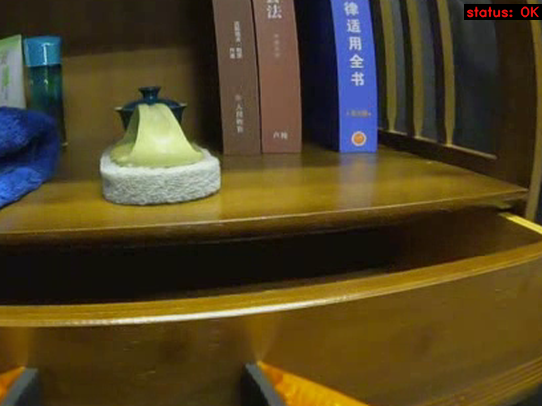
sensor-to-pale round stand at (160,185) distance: 22.7 cm
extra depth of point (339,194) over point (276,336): 11.6 cm
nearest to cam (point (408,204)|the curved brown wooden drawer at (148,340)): The curved brown wooden drawer at (148,340)
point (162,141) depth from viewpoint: 23.6 cm
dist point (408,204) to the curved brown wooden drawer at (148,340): 16.7 cm
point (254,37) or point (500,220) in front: Point (500,220)
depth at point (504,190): 26.4 cm
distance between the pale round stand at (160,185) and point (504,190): 22.3 cm
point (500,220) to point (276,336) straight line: 20.3 cm
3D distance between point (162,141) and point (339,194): 10.8 cm
